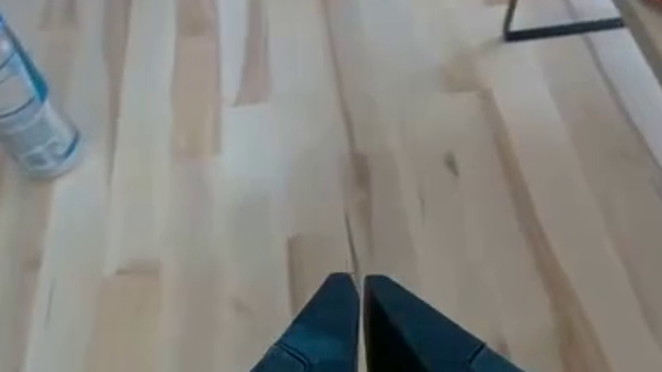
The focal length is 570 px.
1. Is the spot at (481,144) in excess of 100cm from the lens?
No
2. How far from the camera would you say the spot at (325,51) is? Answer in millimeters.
501mm
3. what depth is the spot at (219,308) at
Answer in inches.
14.7in
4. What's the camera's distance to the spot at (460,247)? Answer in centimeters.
38.8cm
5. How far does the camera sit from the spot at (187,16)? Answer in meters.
0.539m
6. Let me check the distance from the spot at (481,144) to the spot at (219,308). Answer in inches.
9.0in
